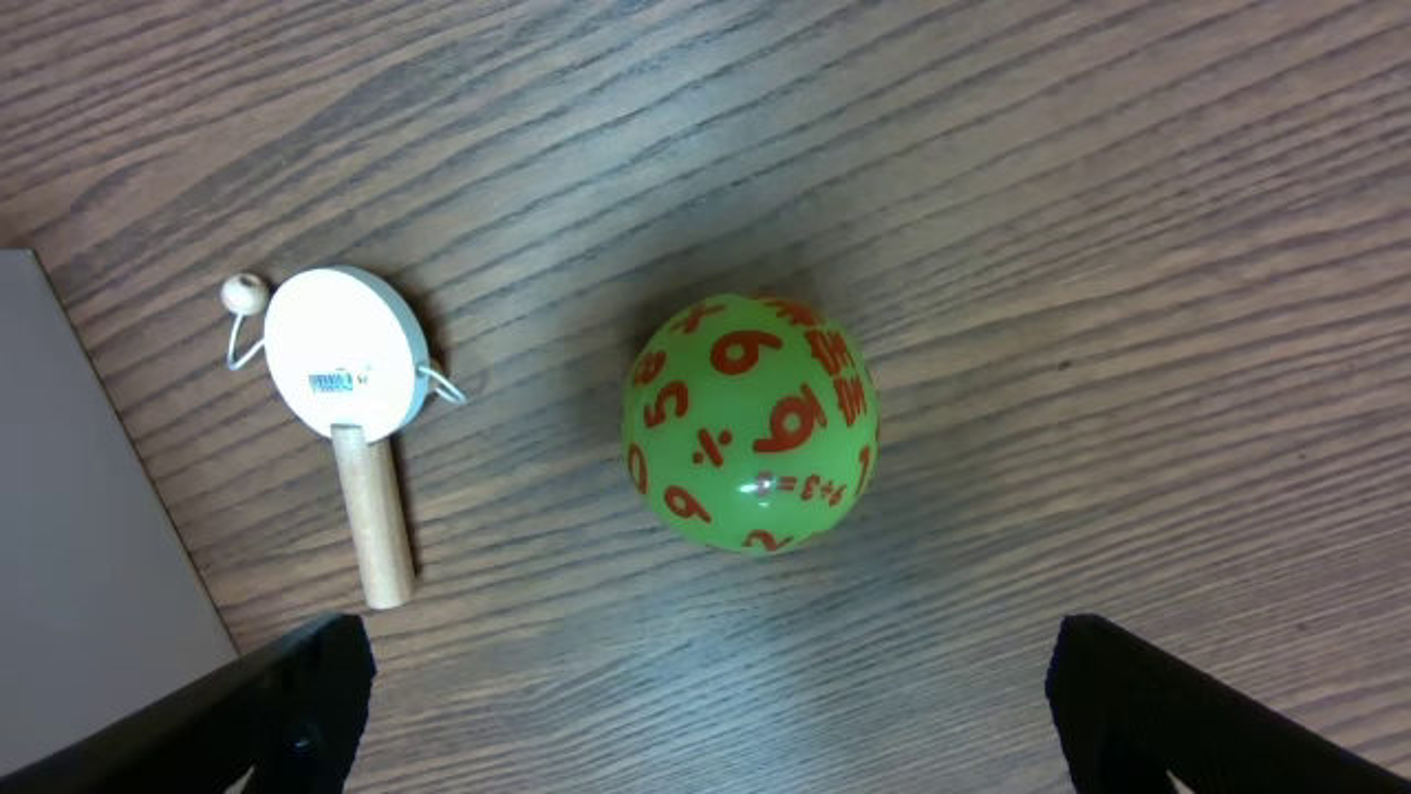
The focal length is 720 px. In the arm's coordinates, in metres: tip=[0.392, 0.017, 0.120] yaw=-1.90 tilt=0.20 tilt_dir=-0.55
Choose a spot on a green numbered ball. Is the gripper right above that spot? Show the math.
Green numbered ball: at (752, 398)
Going straight down, the gripper lands at: (687, 485)
Error right in the image ≈ 0.014 m
Error up in the image ≈ 0.020 m
Image right, in the arm's axes = (cos(yaw), sin(yaw)) = (cos(-1.90), sin(-1.90)) = (-0.323, -0.946)
Image up, in the arm's axes = (-sin(yaw), cos(yaw)) = (0.946, -0.323)
Move = error right * image right + error up * image up = 0.014 * (-0.323, -0.946) + 0.020 * (0.946, -0.323) = (0.014, -0.020) m
New position = tip + move = (0.392, 0.017) + (0.014, -0.020) = (0.406, -0.003) m
Length of the move = sqrt(0.014^2 + (-0.020)^2) = 0.024 m
Lined up (within 0.02 m)? 0.024 >= 0.02, so no
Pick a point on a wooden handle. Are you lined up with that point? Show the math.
Wooden handle: at (364, 459)
Going straight down, the gripper lands at: (687, 485)
Error right in the image ≈ -0.093 m
Error up in the image ≈ -0.010 m, after correcting for the viewing angle (in raw pixels, the point is above the landing spot)
Image right, in the arm's axes = (cos(yaw), sin(yaw)) = (cos(-1.90), sin(-1.90)) = (-0.323, -0.946)
Image up, in the arm's axes = (-sin(yaw), cos(yaw)) = (0.946, -0.323)
Move = error right * image right + error up * image up = -0.093 * (-0.323, -0.946) + (-0.010) * (0.946, -0.323) = (0.021, 0.091) m
New position = tip + move = (0.392, 0.017) + (0.021, 0.091) = (0.413, 0.108) m
Length of the move = sqrt(0.021^2 + 0.091^2) = 0.093 m
Lined up (within 0.02 m)? 0.093 >= 0.02, so no
